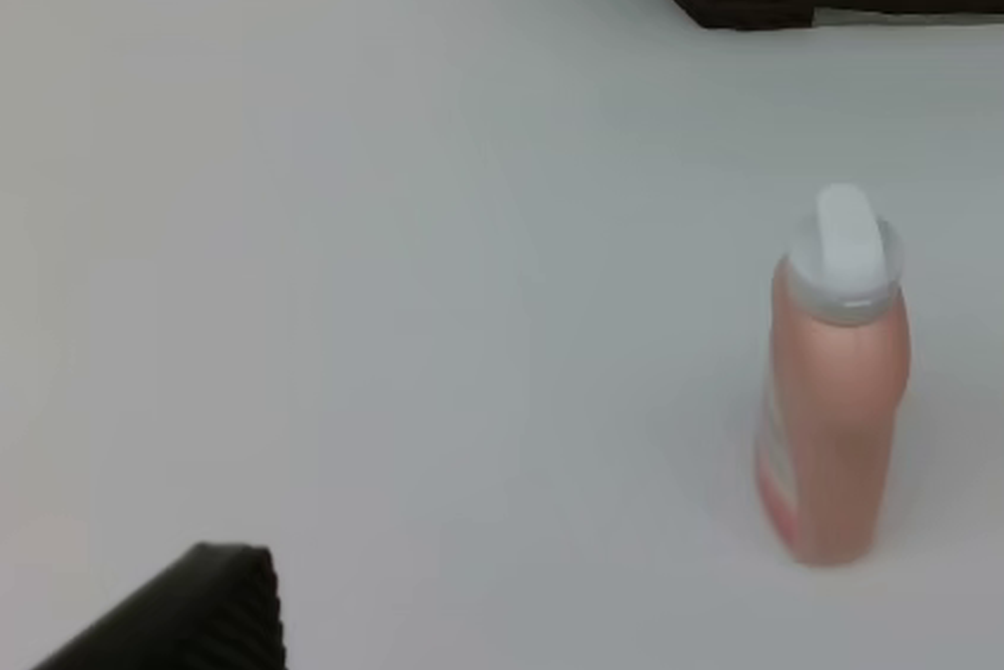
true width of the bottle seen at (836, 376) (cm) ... 3
